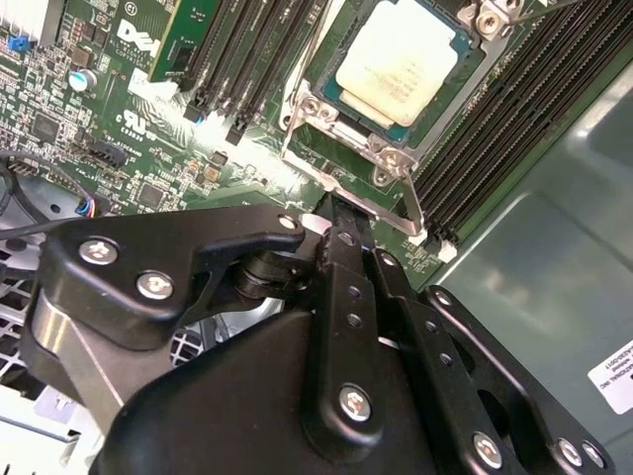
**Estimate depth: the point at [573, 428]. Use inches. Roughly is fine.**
3 in

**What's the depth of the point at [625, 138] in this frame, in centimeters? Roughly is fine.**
17 cm

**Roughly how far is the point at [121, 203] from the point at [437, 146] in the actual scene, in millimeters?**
171 mm

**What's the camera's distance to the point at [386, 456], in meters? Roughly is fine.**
0.06 m

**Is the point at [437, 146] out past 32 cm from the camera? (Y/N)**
N

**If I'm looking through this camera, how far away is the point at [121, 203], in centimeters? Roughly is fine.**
21 cm

